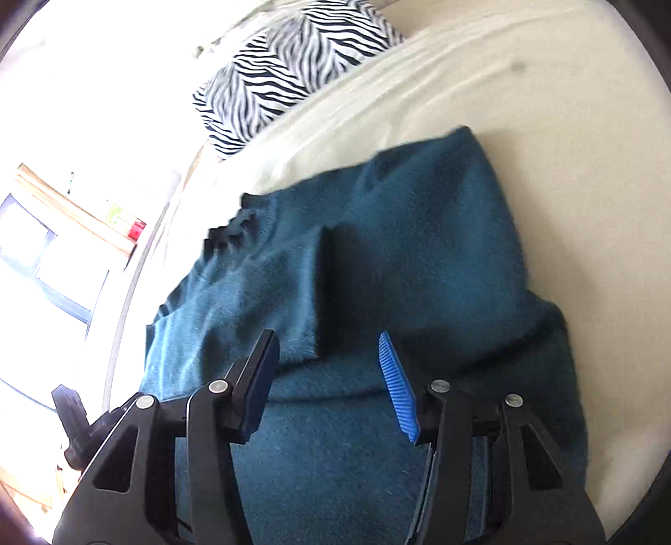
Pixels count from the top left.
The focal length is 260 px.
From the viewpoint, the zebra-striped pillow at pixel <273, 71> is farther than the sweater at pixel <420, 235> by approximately 34.6 centimeters.
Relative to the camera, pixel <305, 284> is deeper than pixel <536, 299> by 8.9 centimeters.
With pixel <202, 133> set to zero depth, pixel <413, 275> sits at -150.1 centimeters.
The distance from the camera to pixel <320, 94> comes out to 44.3 centimeters.
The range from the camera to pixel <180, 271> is 41.2 centimeters.
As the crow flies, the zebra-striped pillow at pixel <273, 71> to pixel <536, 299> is 67.8 centimeters.
